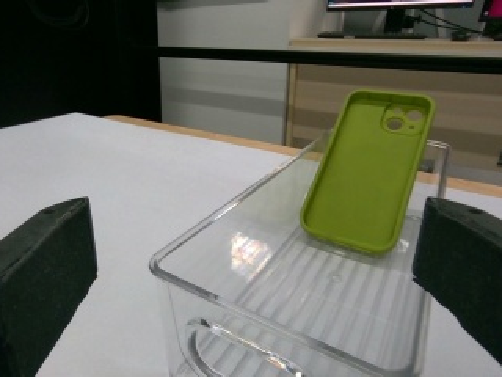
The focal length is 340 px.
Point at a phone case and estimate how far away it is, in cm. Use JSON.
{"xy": [356, 200], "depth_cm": 27.7}
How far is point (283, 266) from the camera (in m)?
0.248
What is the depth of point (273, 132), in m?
1.620
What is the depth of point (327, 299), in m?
0.218
